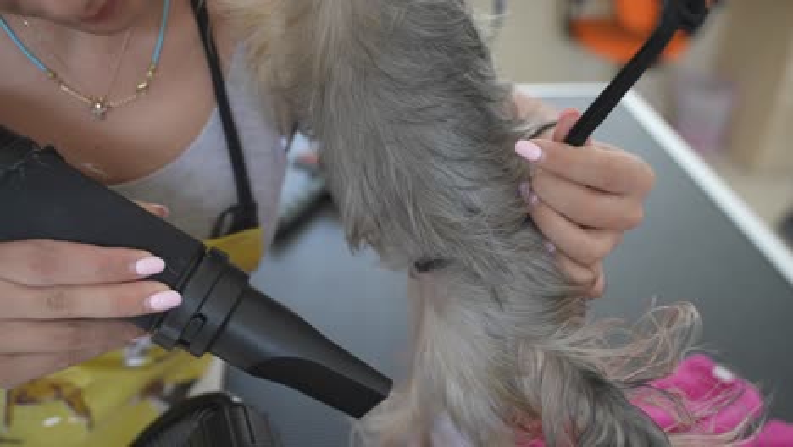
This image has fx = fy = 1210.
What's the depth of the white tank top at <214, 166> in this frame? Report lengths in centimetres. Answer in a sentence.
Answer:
The distance from the camera to the white tank top at <214, 166> is 82.7 centimetres.
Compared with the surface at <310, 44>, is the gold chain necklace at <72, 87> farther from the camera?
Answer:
yes
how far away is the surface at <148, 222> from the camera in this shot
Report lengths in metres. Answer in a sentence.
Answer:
Relative to the camera, the surface at <148, 222> sits at a depth of 0.642 metres.
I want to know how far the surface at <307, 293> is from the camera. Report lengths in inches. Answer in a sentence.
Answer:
The surface at <307, 293> is at a depth of 39.3 inches.
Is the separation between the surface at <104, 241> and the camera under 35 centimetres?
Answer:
no
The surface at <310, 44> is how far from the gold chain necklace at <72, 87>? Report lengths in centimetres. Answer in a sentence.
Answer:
The real-world distance between the gold chain necklace at <72, 87> and the surface at <310, 44> is approximately 23.6 centimetres.
